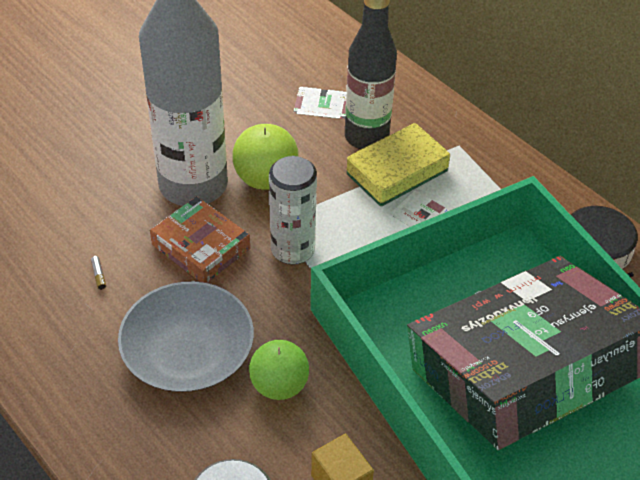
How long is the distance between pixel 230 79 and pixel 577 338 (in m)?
0.649

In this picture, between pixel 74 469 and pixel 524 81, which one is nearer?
pixel 74 469

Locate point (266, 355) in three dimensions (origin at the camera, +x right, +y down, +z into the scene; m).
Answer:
(-0.056, 0.120, 1.119)

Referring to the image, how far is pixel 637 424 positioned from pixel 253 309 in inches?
17.22

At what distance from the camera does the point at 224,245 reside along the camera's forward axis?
1.255 m

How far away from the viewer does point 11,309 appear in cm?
122.2

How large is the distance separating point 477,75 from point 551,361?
3.090 ft

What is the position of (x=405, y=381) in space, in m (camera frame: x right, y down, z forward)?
(0.093, 0.153, 1.163)

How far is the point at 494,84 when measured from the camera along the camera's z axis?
6.159ft

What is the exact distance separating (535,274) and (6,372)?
58.8cm

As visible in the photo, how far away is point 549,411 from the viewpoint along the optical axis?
1061 mm

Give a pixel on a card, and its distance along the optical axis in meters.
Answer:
(320, 103), 1.463 meters

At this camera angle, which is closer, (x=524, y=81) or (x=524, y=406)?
(x=524, y=406)

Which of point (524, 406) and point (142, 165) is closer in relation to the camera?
point (524, 406)

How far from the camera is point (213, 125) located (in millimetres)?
1252

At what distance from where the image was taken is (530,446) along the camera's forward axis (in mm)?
1113

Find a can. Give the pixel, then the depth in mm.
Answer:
[293, 209], 1195 mm

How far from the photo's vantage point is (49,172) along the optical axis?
136.7 centimetres

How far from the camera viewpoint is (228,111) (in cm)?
144.9
